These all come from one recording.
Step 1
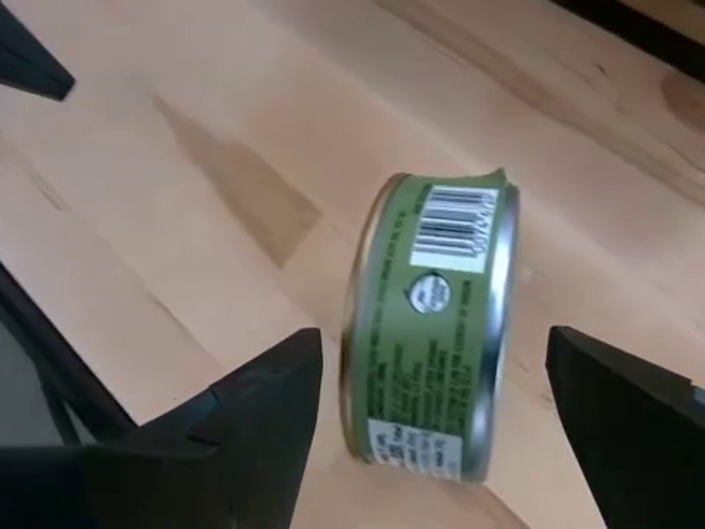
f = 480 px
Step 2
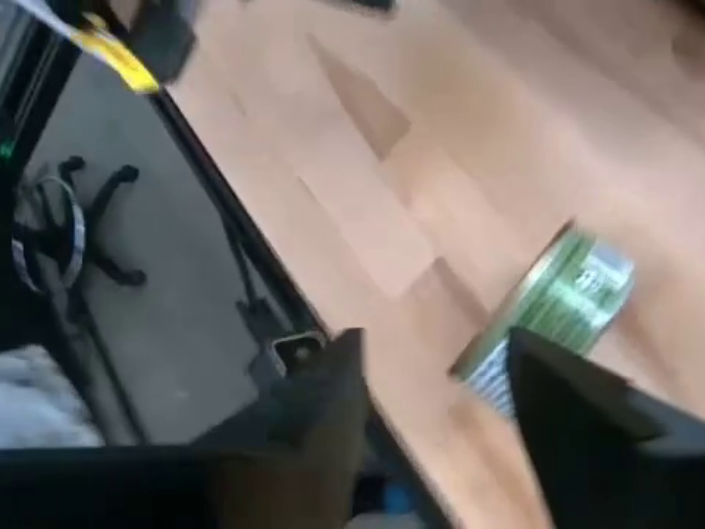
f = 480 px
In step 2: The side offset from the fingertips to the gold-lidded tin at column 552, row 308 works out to 2 inches right.
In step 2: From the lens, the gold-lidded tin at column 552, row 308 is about 7 inches away.
